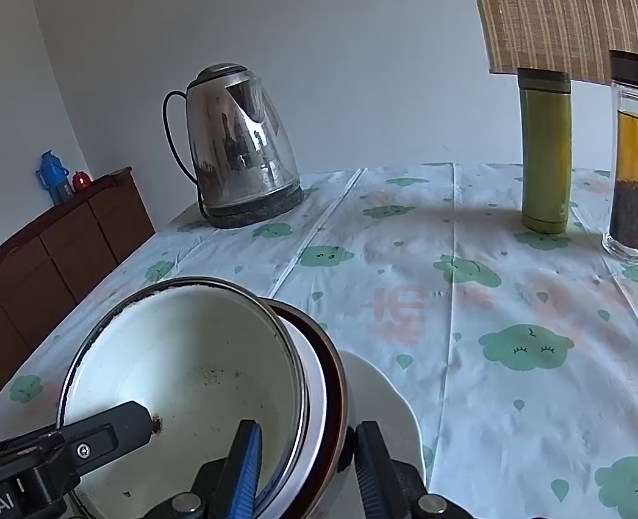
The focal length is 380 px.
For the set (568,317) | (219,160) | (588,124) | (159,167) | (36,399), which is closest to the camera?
(568,317)

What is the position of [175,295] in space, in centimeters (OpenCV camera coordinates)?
(-6.1, 1.4, 15.1)

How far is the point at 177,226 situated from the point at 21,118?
224.8cm

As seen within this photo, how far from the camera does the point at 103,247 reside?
2.018 meters

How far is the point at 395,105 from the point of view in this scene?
5.237 feet

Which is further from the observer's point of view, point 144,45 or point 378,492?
point 144,45

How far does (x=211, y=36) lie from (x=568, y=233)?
187.6cm

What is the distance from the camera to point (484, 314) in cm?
27.5

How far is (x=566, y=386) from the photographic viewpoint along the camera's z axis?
0.646 ft

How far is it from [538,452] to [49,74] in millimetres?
3066

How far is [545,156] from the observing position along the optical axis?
1.121 ft

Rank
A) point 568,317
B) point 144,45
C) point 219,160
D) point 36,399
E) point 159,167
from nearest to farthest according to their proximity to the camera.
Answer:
point 568,317 → point 36,399 → point 219,160 → point 144,45 → point 159,167

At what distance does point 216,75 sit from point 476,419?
1.721 feet

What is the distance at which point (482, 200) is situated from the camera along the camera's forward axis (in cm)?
47.3

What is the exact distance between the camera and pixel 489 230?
39.5 centimetres

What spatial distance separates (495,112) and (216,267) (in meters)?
1.526

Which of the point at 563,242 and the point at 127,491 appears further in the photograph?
the point at 563,242

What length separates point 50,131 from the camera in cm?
201.1

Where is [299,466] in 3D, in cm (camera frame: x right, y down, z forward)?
(-0.5, 5.8, 9.5)

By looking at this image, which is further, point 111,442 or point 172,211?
point 172,211

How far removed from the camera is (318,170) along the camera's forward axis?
1876 millimetres

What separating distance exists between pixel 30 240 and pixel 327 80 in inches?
65.93

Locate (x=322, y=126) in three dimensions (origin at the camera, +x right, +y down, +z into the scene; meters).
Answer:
(0.020, -0.655, 1.753)
